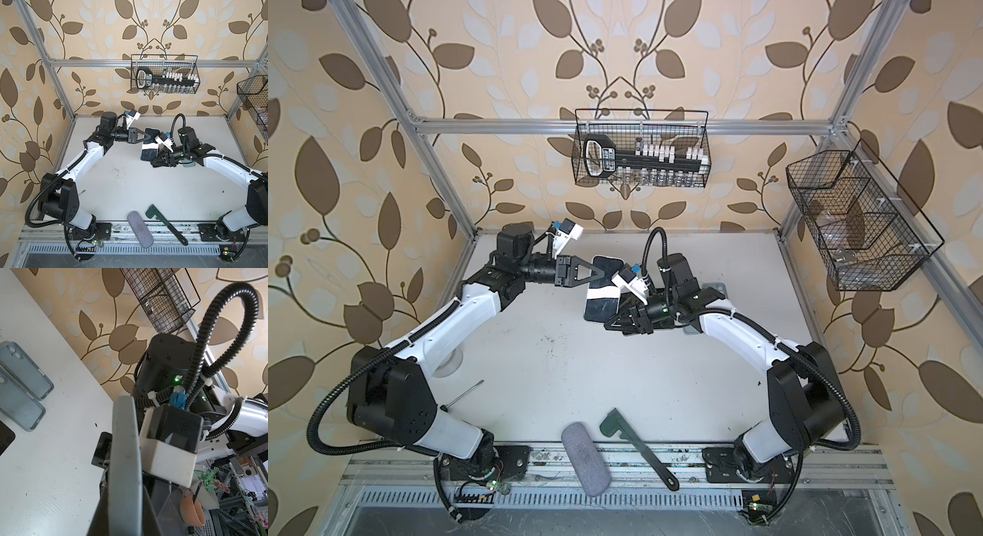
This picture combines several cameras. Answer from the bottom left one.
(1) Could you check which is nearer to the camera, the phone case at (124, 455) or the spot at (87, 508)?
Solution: the phone case at (124, 455)
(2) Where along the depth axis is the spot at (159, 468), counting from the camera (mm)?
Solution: 116 mm
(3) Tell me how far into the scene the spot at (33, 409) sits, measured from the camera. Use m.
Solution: 0.415 m
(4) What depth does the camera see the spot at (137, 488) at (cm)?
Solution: 6.2 cm
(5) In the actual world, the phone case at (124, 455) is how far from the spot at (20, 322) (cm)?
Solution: 59.1 cm
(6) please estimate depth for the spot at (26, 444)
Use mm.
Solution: 370 mm
